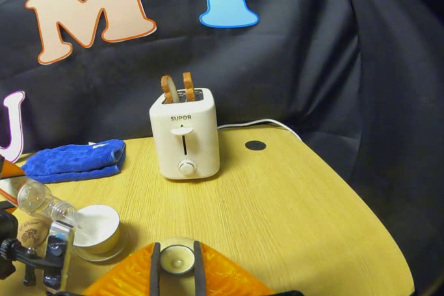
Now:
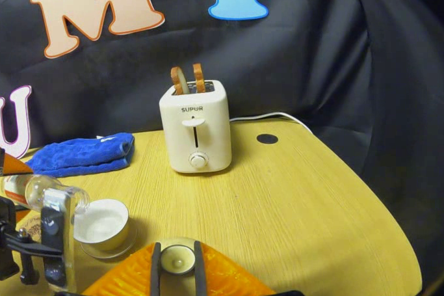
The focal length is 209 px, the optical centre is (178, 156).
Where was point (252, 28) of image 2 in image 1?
[242, 35]
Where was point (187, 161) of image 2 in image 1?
[176, 168]
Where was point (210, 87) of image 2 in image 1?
[199, 95]
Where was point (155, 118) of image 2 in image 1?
[145, 125]
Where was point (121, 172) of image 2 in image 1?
[113, 178]
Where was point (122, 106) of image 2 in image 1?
[114, 112]
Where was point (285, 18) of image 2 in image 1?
[276, 25]
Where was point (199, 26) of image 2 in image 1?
[191, 34]
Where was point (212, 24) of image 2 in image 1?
[203, 32]
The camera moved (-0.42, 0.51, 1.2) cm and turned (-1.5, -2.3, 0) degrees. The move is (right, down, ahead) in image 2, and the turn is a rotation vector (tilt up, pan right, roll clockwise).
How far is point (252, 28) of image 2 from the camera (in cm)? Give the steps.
In image 1: (242, 35)
Lens distortion: too large to triangulate
Depth by eye ≈ 44.4 cm
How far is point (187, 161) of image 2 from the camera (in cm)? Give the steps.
In image 1: (176, 168)
Lens distortion: small
Corrected for the turn = (176, 168) rotated by (1.5, 2.3, 0) degrees = (184, 163)
Parallax in x = 184 - 187 = -3 px, too small to triangulate
Depth by eye ≈ 39.8 cm
